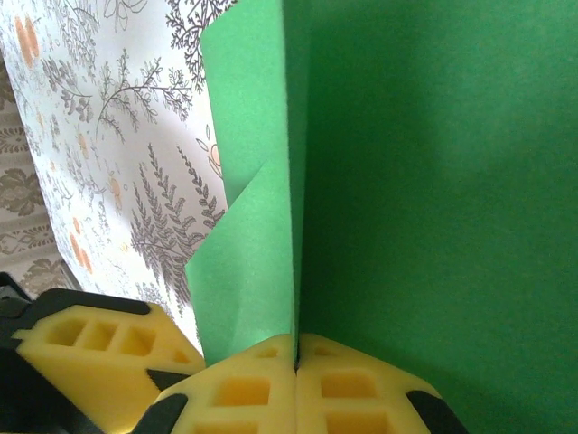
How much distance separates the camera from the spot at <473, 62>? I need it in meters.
0.055
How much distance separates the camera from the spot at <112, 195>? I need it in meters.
0.224
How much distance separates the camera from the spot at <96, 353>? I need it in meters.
0.110
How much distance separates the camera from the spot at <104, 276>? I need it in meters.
0.313
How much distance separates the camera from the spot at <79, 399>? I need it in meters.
0.121
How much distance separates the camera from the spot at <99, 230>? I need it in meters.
0.276
